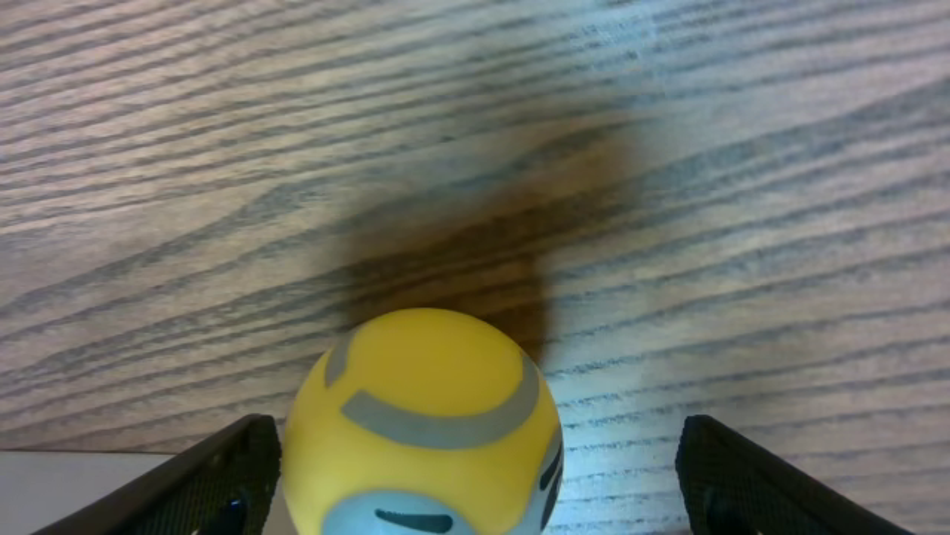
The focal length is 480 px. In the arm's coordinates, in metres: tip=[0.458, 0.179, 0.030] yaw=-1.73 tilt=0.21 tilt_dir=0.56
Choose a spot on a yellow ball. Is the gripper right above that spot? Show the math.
Yellow ball: at (423, 448)
Going straight down, the gripper lands at: (469, 442)
Offset right in the image ≈ -0.006 m
Offset up in the image ≈ 0.009 m
Image right, in the arm's axes = (cos(yaw), sin(yaw)) = (cos(-1.73), sin(-1.73)) = (-0.159, -0.987)
Image up, in the arm's axes = (-sin(yaw), cos(yaw)) = (0.987, -0.159)
Move = offset right · image right + offset up · image up = -0.006 · (-0.159, -0.987) + 0.009 · (0.987, -0.159) = (0.010, 0.004) m
New position = tip + move = (0.458, 0.179) + (0.010, 0.004) = (0.468, 0.183) m
Distance to move = √(0.010² + 0.004²) = 0.011 m
Lined up (within 0.02 m)? 0.011 < 0.02, so yes
